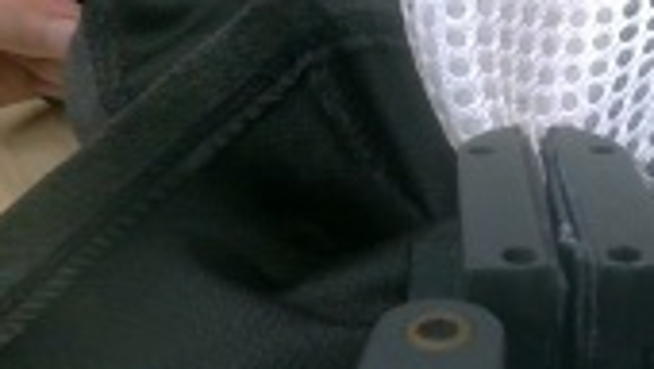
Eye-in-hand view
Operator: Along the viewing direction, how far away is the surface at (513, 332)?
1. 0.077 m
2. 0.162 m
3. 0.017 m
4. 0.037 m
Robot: 1
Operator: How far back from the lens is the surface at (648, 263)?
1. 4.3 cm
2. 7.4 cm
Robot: 2
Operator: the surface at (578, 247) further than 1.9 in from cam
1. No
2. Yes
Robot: 2
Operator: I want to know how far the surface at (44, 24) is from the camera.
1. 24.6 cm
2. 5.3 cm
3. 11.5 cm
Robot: 1
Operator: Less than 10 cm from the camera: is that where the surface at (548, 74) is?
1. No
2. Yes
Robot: 1
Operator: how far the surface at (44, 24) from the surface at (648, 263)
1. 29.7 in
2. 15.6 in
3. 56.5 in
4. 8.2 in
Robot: 4
